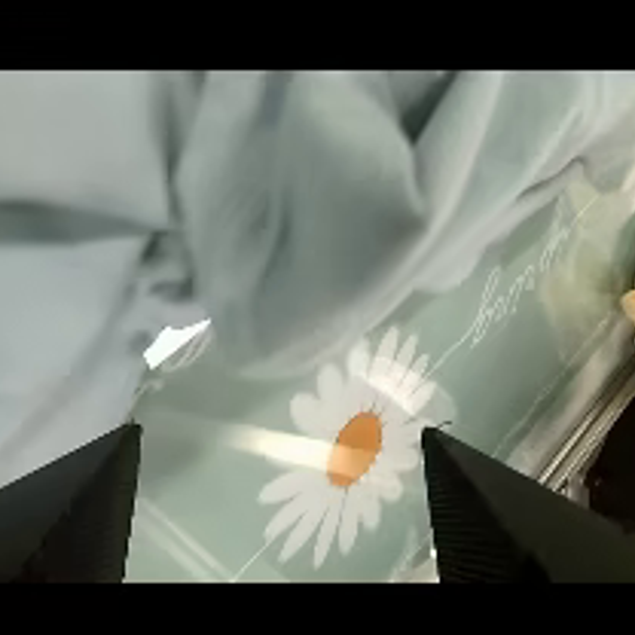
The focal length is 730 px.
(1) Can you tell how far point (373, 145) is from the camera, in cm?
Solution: Somewhere near 28.8 cm.
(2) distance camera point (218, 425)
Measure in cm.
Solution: 27.5 cm or so.
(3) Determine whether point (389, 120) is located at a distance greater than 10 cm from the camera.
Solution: Yes
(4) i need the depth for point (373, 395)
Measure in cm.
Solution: That's 34.4 cm.
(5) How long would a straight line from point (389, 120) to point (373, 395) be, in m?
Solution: The distance is about 0.126 m.
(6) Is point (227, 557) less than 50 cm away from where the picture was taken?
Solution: Yes
